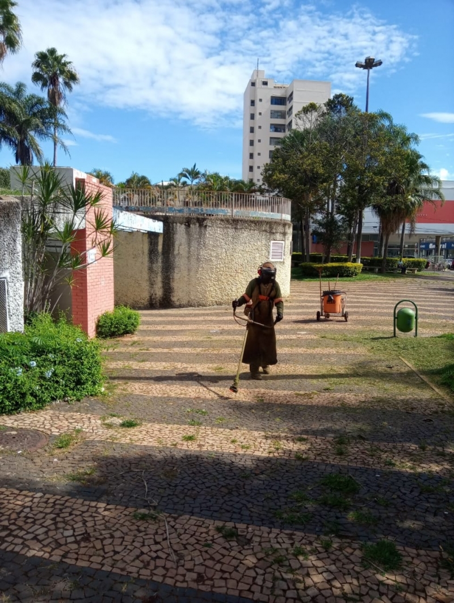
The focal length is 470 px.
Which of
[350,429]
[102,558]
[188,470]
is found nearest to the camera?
[102,558]

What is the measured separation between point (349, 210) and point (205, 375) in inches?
904

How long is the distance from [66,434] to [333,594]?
2.94m

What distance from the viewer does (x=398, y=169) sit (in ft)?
85.8

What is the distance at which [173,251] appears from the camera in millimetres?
14062

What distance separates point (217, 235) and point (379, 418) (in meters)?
9.94

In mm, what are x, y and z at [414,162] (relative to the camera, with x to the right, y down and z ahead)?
(12023, -8931, 29953)

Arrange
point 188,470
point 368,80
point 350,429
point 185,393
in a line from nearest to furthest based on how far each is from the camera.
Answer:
point 188,470
point 350,429
point 185,393
point 368,80

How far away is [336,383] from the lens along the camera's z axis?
6.70 metres

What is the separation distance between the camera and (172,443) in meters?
4.45

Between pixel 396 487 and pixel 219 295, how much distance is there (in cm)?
1139

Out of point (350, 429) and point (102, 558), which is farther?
point (350, 429)

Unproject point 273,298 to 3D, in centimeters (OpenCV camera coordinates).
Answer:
(69, -4, 699)

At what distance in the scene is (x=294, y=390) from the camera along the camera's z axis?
21.0 ft

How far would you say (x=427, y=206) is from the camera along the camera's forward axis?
4928cm

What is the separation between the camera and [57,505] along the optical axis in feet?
10.8

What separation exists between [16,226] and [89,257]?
2.23 meters

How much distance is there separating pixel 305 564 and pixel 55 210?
21.8 ft

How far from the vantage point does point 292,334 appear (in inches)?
417

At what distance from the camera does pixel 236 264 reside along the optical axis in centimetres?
1485

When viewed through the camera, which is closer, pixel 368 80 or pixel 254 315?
pixel 254 315

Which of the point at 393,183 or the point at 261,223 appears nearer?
the point at 261,223

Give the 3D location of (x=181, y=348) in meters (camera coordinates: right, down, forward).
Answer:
(-0.88, 0.91, 9.07)
